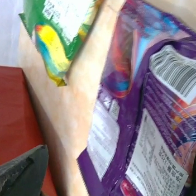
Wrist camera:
Which way to the purple packet located at (158, 149) from the tool tip, left or right?
Answer:
Right.
